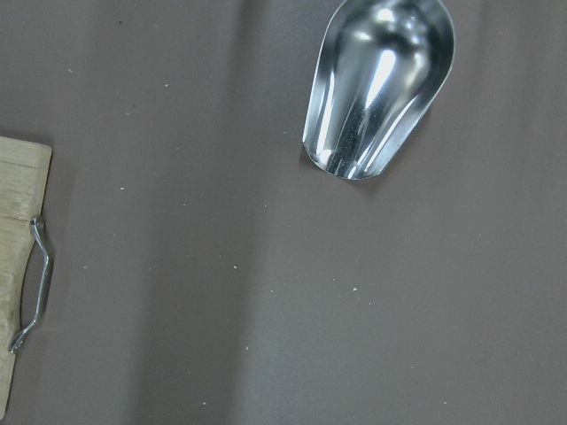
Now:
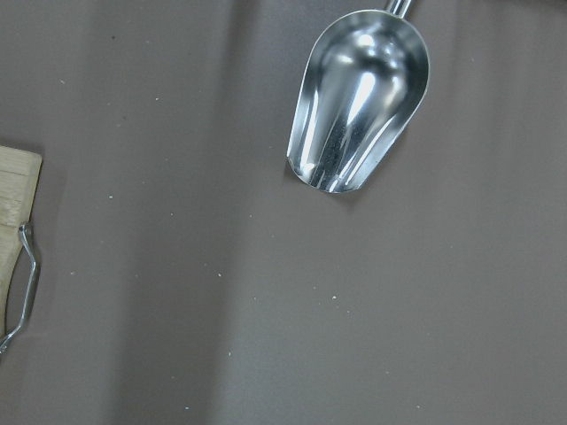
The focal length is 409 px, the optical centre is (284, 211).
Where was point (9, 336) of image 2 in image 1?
[24, 330]
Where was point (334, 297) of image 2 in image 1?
[355, 289]
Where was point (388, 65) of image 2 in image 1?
[409, 41]
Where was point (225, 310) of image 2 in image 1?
[241, 303]
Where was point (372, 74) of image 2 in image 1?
[392, 52]
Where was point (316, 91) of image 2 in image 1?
[332, 72]
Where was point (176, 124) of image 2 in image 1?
[187, 111]
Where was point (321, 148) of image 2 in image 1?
[338, 133]
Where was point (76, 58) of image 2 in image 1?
[83, 46]
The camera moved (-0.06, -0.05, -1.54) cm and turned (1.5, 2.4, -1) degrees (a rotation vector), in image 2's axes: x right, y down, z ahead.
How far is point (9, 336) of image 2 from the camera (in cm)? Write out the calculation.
Same point in image 1: (24, 330)
Lens distortion: small
Without the rotation = (24, 330) rotated by (-1.5, -2.4, 1) degrees = (-5, 340)
Shift in x = -5 - 9 = -14 px
Pixels from centre = -5 - 284 = -289 px
Depth = (focal length * move right - pixels from centre * move ahead) / shift = (409 * (-0.06) - (-289) * (-1.54)) / (-14) = (-24.54 - 445.06) / (-14) = -469.6 / (-14) = 33.5 cm
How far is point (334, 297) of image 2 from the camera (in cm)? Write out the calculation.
Same point in image 1: (355, 289)
Lens distortion: small
Without the rotation = (355, 289) rotated by (-1.5, -2.4, 1) degrees = (336, 301)
Shift in y = 301 - 297 = 4 px, too small to triangulate
Depth ≈ 35.3 cm
